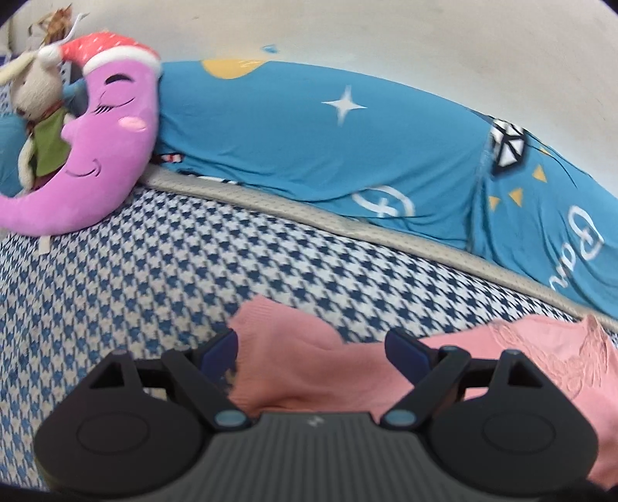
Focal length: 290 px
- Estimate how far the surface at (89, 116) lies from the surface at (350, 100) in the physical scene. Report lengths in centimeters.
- Roughly 33.0 centimeters in a straight line.
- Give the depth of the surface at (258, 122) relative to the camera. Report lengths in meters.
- Looks like 0.322 meters.
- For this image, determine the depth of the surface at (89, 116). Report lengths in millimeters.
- 242 millimeters or so.
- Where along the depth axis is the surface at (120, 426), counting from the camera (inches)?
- Approximately 1.8 inches.
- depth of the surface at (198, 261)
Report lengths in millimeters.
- 268 millimeters, roughly.
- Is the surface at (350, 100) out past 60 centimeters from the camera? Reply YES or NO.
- NO
